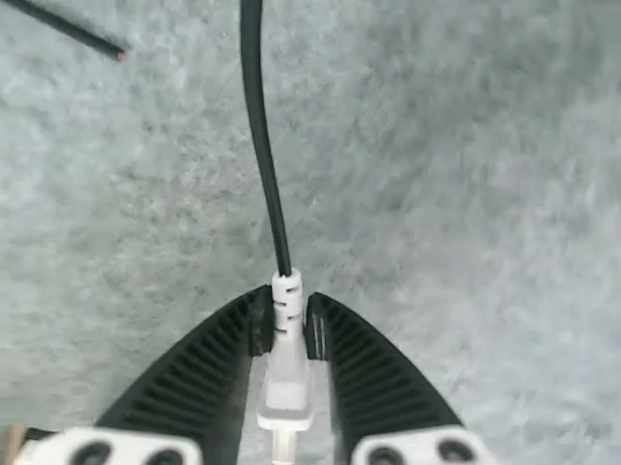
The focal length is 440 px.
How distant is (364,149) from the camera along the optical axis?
0.166 m

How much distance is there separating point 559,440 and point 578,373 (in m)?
0.049

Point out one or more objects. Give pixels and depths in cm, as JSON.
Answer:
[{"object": "white plug", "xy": [283, 388], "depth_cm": 12.8}]

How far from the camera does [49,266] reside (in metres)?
0.199

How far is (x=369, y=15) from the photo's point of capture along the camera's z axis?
0.476ft

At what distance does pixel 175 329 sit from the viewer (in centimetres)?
21.2

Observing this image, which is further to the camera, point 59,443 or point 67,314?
point 67,314

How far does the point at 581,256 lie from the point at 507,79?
8.3 cm

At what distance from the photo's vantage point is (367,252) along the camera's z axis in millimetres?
187

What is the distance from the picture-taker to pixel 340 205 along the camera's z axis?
0.178 m

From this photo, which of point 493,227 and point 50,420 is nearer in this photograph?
point 493,227

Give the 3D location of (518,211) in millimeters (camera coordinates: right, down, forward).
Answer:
(79, -8, 175)

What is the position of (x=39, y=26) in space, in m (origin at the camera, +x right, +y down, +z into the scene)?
(-0.097, -0.072, 0.151)

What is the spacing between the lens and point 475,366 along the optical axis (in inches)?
8.40

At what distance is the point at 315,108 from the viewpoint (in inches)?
6.30

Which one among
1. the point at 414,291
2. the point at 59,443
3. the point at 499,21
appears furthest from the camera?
the point at 414,291

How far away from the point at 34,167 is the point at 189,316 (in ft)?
0.297

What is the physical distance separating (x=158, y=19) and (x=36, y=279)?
13.3 centimetres
